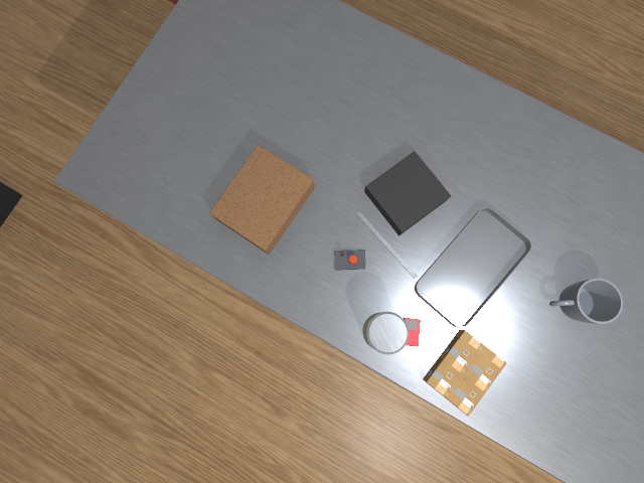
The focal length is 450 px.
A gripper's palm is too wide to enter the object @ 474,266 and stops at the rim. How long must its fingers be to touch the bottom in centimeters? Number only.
2
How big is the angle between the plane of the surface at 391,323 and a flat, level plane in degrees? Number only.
0
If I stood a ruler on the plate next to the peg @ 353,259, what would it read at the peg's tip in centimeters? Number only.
2
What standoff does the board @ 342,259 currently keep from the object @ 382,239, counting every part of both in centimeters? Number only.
4
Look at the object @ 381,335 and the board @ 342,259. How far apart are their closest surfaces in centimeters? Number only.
9
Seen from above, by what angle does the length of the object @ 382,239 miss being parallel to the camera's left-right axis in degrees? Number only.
49
